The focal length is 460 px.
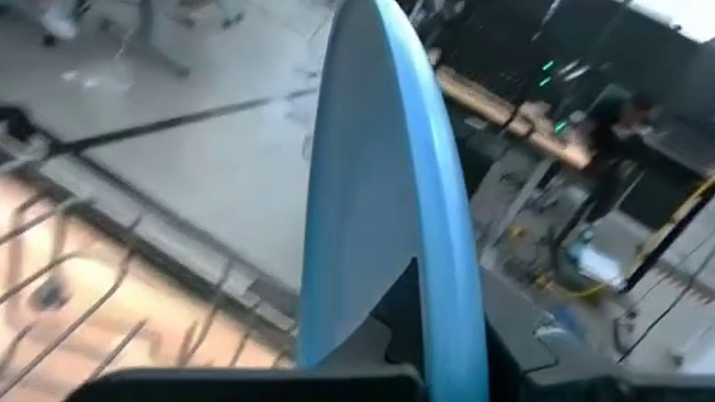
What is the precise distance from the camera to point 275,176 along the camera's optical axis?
2372 mm

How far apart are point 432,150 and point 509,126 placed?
2.28 meters

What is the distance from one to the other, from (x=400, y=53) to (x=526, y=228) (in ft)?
10.38

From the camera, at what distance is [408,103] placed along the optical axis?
0.287 feet

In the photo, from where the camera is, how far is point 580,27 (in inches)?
81.11

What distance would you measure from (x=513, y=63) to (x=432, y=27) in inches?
20.12

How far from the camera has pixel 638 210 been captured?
252.6 cm

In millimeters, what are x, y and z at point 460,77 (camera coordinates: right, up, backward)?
(531, 632, -2323)

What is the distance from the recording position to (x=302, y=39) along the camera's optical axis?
4.38m

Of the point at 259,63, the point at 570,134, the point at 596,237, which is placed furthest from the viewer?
the point at 259,63

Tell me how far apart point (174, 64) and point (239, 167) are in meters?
1.07

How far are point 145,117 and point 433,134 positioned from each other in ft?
8.18

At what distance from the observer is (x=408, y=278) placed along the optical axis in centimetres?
9.0

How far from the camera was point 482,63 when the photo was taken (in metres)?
2.27

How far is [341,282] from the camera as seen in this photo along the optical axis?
205 mm

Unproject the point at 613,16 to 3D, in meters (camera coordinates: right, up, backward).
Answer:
(1.169, 0.845, -1.995)

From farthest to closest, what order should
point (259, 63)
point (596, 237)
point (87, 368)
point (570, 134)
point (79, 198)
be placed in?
point (259, 63) → point (596, 237) → point (570, 134) → point (79, 198) → point (87, 368)

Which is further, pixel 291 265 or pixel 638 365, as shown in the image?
pixel 638 365

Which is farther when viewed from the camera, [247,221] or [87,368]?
[247,221]

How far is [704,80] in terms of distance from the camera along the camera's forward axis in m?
2.00

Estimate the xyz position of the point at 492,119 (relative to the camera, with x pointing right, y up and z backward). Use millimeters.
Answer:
(662, 403, -2216)

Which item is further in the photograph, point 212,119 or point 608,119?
point 212,119

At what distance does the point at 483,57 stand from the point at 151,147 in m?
1.63
